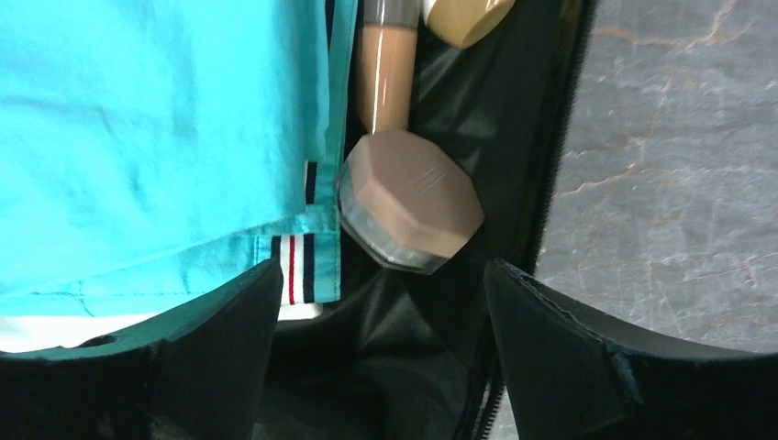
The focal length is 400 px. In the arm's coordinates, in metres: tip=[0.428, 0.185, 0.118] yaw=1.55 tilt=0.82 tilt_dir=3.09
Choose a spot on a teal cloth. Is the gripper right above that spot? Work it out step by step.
Teal cloth: at (173, 98)
Where the gripper would land: (380, 254)
Offset right in the picture ≈ -0.077 m
Offset up in the picture ≈ 0.062 m
Picture right, in the arm's axes = (cos(yaw), sin(yaw)) = (cos(1.55), sin(1.55)) = (0.021, 1.000)
Picture up, in the arm's axes = (-sin(yaw), cos(yaw)) = (-1.000, 0.021)
Move = offset right × picture right + offset up × picture up = -0.077 × (0.021, 1.000) + 0.062 × (-1.000, 0.021) = (-0.064, -0.076) m
New position = tip + move = (0.428, 0.185) + (-0.064, -0.076) = (0.364, 0.109) m
Distance to move = √((-0.064)² + (-0.076)²) = 0.099 m
Lined up (within 0.02 m)? 0.099 ≥ 0.02, so no
